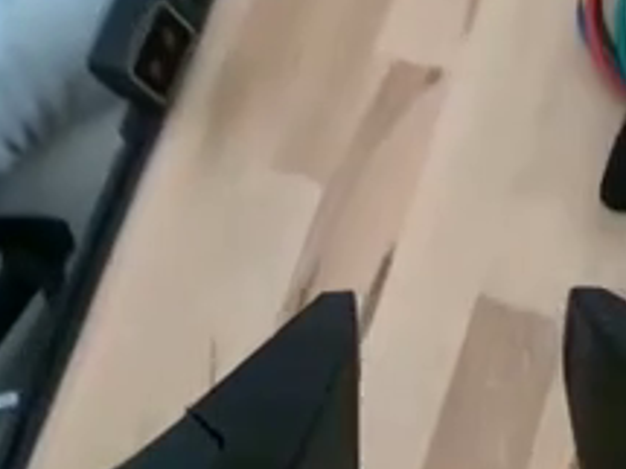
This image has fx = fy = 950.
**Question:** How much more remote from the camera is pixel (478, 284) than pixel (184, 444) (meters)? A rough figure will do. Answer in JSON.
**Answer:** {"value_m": 0.37}

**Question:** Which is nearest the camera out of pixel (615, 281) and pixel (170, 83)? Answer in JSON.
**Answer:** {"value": "pixel (615, 281)"}

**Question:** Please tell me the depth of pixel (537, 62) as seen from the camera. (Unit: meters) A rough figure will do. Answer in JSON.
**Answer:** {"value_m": 0.46}

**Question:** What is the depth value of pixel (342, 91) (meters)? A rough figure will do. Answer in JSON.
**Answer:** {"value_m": 0.48}

